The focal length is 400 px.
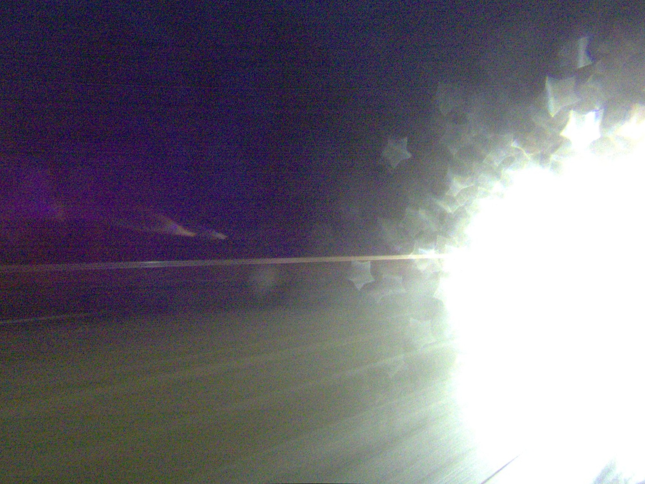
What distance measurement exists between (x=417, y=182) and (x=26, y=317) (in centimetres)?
4121

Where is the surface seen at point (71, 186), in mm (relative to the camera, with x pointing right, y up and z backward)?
(-16823, 3599, -26483)

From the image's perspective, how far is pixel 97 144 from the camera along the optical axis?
102ft

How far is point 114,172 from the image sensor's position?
28.9 m

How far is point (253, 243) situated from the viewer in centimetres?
3203

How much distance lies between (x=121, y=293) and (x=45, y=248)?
30.9 metres

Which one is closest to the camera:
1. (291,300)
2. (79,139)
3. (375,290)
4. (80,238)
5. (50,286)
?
(291,300)

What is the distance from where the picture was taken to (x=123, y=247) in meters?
28.4

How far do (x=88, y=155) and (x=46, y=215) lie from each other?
5.28 m

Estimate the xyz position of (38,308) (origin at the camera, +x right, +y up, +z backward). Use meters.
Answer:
(-5.99, -1.34, -8.34)

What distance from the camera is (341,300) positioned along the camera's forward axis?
9.59 meters

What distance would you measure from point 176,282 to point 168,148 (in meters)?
25.3

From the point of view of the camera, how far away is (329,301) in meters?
9.48

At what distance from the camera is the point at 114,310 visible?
7995 mm

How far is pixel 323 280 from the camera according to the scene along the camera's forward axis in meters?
15.3

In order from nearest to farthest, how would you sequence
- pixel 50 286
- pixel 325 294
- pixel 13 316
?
pixel 13 316, pixel 325 294, pixel 50 286

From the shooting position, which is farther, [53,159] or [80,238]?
[80,238]

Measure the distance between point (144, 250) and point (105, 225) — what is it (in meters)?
4.25

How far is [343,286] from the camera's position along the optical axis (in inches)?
502

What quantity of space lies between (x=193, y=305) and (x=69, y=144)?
26496 millimetres

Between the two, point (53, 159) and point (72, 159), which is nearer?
point (72, 159)

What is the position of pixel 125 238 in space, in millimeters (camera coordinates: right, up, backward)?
(-14584, 227, -29427)

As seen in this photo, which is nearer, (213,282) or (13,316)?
(13,316)
